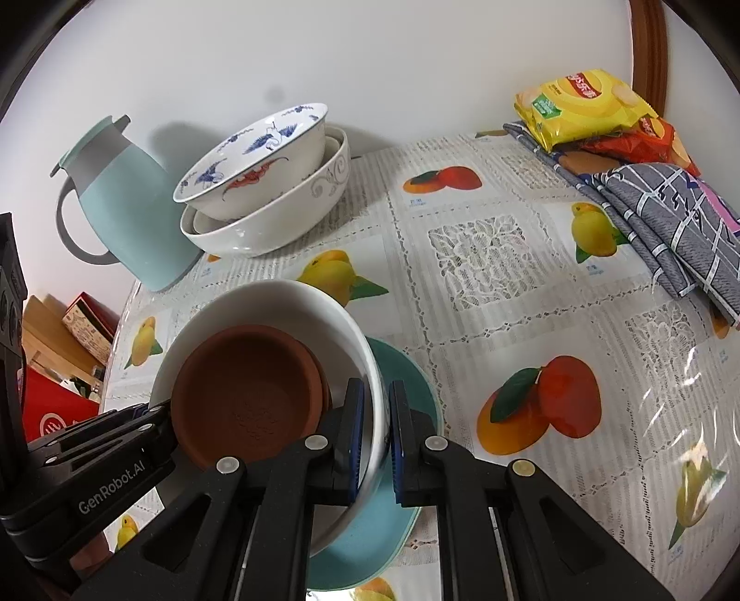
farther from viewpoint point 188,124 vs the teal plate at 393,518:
Point 188,124
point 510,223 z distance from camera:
21.7 cm
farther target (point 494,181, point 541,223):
Point 494,181
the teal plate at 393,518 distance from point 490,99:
47.6 cm
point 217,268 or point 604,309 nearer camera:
Point 604,309
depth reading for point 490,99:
29.7 cm
